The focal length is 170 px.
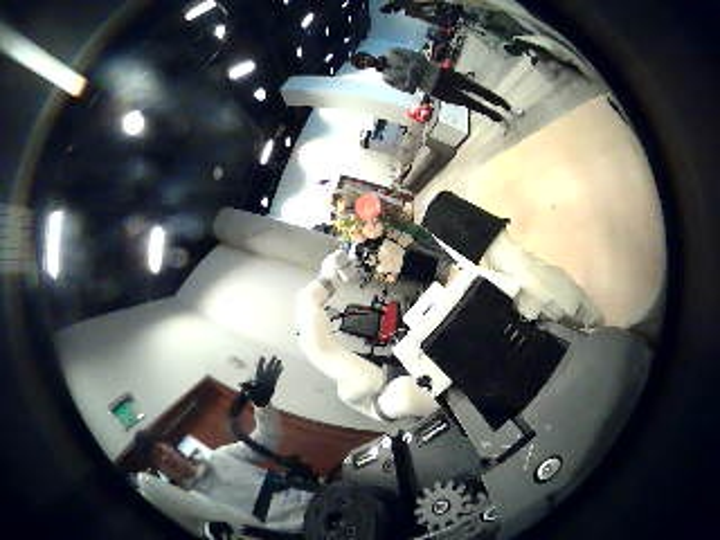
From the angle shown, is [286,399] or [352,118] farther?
[352,118]

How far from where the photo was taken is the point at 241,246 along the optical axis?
251.2 cm

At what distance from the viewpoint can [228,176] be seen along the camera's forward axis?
8.447 ft

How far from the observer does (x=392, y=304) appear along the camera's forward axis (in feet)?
6.596

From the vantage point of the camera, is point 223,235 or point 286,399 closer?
point 286,399

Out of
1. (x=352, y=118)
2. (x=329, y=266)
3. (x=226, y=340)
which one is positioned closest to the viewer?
(x=329, y=266)

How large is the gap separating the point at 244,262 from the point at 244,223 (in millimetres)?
662

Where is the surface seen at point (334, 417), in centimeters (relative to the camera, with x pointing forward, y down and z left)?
(126.1, 143.5, 19.3)

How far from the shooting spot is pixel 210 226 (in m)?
2.467

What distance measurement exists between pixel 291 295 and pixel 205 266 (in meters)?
1.616

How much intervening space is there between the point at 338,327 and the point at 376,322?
53.8 centimetres

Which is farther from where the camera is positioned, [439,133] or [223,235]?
[223,235]

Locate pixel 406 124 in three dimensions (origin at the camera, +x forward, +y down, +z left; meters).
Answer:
(2.873, -3.026, -1.106)

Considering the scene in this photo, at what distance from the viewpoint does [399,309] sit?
1.904 meters

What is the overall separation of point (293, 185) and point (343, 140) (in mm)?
1762

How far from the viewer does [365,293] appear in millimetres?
2848

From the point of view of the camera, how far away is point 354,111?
2.888 meters

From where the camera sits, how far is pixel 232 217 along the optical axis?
235.1 centimetres

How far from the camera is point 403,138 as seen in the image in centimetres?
317.8

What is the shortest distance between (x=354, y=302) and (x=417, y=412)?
2.406 m

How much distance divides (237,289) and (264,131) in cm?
358.9

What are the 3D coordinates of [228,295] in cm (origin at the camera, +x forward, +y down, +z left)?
(202.7, 41.9, 177.2)

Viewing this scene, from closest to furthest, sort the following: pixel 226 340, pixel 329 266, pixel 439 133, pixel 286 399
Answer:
1. pixel 329 266
2. pixel 286 399
3. pixel 226 340
4. pixel 439 133
